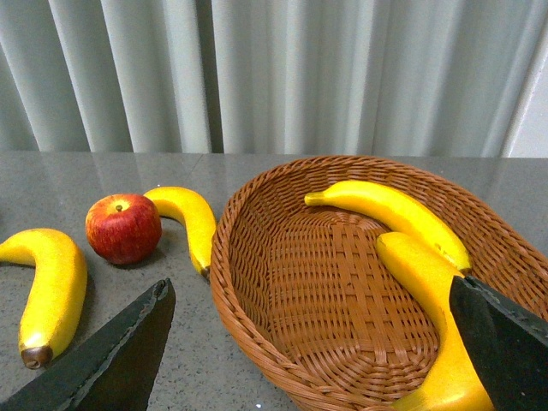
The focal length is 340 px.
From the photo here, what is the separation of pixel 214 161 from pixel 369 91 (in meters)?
0.302

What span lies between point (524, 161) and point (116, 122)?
0.762m

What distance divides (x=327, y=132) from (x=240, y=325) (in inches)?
20.73

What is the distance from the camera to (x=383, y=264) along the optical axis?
0.338 metres

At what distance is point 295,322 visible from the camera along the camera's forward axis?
0.908 feet

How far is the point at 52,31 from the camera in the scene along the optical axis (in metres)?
0.560

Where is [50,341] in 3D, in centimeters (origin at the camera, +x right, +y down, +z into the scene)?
(-16.1, 9.5, 24.2)

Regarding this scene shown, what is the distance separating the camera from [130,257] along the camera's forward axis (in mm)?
343

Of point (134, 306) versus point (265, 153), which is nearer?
point (134, 306)

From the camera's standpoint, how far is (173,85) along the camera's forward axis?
611mm

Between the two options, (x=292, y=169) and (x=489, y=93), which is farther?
(x=489, y=93)

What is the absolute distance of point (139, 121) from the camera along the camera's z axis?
62.5 centimetres

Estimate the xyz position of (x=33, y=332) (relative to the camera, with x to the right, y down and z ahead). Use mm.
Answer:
(-173, 89, 243)

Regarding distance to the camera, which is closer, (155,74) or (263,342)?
(263,342)

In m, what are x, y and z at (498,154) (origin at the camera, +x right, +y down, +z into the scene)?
(0.428, -0.105, 0.644)

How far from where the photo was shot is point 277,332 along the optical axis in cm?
26.8

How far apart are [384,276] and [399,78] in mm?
427

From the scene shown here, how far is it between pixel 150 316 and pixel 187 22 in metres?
0.563

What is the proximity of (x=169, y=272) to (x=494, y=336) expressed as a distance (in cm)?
31.2

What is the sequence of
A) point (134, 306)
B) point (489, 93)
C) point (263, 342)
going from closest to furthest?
point (134, 306), point (263, 342), point (489, 93)

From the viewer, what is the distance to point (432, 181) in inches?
15.15

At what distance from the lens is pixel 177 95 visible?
61.3 cm

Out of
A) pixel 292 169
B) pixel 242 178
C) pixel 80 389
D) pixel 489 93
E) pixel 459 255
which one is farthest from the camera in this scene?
pixel 489 93
